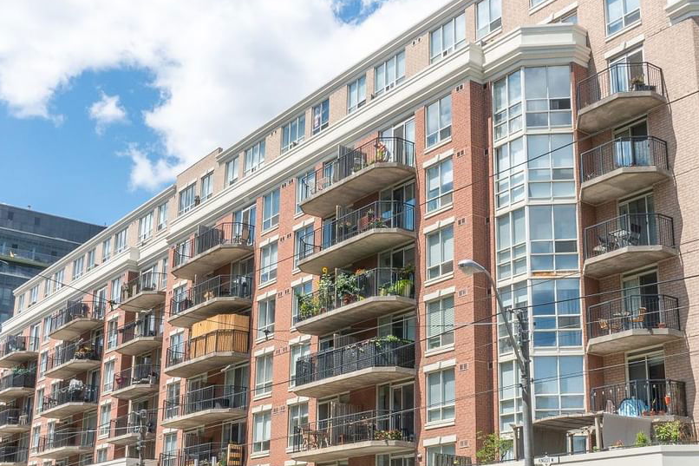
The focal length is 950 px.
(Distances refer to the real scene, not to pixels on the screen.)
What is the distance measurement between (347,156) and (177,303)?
56.9 ft

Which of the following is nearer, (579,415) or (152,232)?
(579,415)

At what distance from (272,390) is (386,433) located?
1012 centimetres

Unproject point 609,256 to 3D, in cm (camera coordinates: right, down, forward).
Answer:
(877, 78, 3135)

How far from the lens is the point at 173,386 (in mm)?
55091

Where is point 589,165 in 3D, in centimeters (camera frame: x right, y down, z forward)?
(885, -251, 3451)

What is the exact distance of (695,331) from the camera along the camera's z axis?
29.8m

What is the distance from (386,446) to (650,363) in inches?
445

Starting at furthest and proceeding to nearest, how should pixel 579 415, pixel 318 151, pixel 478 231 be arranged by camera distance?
pixel 318 151
pixel 478 231
pixel 579 415

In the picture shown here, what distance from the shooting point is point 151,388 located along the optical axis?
57124 mm

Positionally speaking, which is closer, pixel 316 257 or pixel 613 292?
pixel 613 292

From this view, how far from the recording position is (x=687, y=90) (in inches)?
1253

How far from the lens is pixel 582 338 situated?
1288 inches

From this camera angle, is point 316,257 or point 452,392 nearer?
point 452,392

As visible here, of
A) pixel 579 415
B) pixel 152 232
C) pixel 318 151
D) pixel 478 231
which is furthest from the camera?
pixel 152 232

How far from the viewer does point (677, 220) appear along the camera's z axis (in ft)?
103

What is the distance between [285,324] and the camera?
4608 centimetres

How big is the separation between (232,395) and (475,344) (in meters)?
18.7

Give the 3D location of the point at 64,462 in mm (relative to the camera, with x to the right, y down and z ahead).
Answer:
(-19911, 16203, 68171)

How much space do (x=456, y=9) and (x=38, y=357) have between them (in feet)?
159

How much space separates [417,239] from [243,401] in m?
15.2

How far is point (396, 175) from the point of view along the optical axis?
40443 mm

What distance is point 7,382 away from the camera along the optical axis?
76186 millimetres
